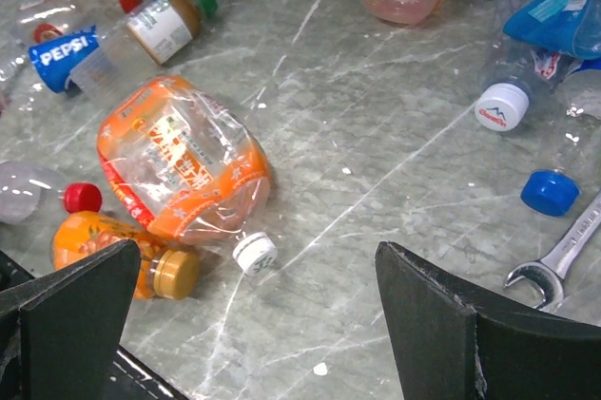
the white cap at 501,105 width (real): 31 millimetres
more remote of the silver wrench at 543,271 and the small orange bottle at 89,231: the small orange bottle
